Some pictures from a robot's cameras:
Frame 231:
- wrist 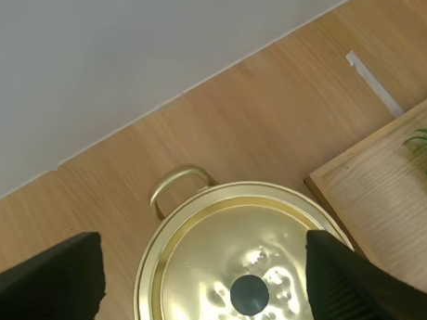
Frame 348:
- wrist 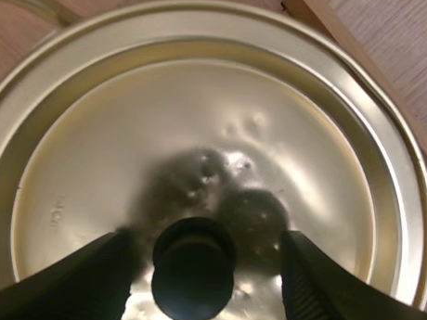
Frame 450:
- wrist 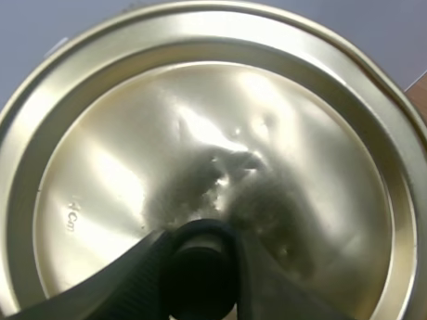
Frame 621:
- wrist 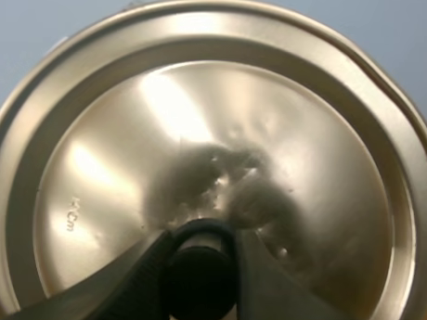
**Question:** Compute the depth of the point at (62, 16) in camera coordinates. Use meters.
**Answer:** 0.303

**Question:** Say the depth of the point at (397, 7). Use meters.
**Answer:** 0.337

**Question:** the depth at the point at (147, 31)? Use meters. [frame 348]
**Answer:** 0.119

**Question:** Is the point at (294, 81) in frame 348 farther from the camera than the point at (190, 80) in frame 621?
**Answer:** Nope

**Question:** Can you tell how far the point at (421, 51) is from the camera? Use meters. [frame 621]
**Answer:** 0.360

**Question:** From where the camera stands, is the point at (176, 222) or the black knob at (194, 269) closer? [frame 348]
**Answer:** black knob at (194, 269)

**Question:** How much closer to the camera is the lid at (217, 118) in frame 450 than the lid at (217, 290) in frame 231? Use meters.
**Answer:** 0.121

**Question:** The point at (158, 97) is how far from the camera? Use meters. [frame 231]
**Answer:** 0.376

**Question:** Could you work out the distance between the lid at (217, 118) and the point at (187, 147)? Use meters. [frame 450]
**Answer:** 0.017

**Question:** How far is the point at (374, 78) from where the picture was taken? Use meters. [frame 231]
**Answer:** 0.388

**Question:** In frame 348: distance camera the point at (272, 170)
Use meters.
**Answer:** 0.125

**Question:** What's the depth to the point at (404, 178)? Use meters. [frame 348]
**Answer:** 0.125

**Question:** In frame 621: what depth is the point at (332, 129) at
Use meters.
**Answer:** 0.146

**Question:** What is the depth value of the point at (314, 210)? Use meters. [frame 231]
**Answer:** 0.281

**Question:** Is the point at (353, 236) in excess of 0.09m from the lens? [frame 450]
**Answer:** Yep

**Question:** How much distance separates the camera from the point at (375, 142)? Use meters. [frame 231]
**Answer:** 0.358

